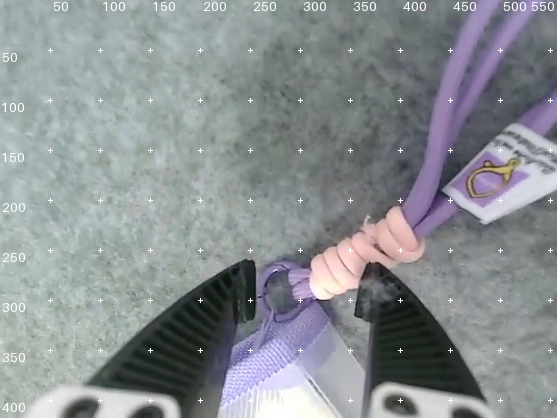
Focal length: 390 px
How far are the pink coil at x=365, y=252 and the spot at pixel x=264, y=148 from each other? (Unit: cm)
roughly 5.5 cm
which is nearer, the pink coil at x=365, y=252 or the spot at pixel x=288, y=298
The pink coil at x=365, y=252 is closest.
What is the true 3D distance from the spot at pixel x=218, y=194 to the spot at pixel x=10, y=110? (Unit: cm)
roughly 11.7 cm
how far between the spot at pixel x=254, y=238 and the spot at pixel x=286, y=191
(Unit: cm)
~2.3 cm
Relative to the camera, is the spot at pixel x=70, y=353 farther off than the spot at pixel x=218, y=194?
Yes
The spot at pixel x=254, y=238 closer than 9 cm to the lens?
No
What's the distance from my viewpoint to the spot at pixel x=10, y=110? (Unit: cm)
About 18.9 cm.
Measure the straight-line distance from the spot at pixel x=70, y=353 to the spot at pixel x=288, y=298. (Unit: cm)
roughly 12.0 cm
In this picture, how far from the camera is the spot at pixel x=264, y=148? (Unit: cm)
The depth is 15.1 cm.
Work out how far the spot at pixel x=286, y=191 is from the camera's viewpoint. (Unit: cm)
The depth is 15.0 cm.
